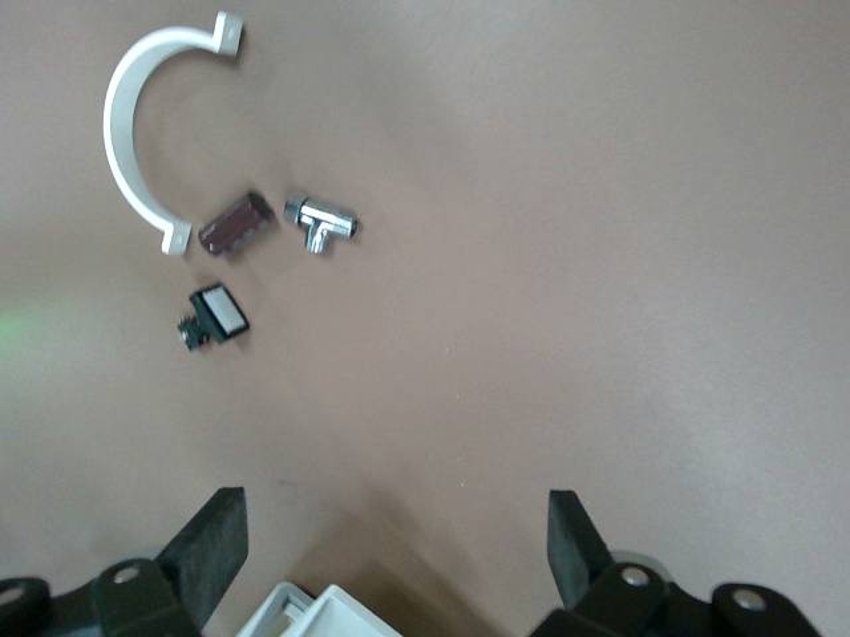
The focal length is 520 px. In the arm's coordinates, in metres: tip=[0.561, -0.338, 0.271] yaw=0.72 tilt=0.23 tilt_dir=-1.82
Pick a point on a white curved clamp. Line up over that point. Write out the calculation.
White curved clamp: pixel (164, 43)
Where the gripper would land: (480, 326)
Offset right in the image ≈ -0.252 m
Offset up in the image ≈ 0.232 m
Image right, in the arm's axes = (cos(yaw), sin(yaw)) = (cos(0.72), sin(0.72)) = (0.752, 0.659)
Image up, in the arm's axes = (-sin(yaw), cos(yaw)) = (-0.659, 0.752)
Move = offset right * image right + offset up * image up = -0.252 * (0.752, 0.659) + 0.232 * (-0.659, 0.752) = (-0.342, 0.008) m
New position = tip + move = (0.561, -0.338) + (-0.342, 0.008) = (0.219, -0.330) m
Length of the move = sqrt((-0.342)^2 + 0.008^2) = 0.342 m
Already lined up (within 0.02 m)? 0.342 >= 0.02, so no
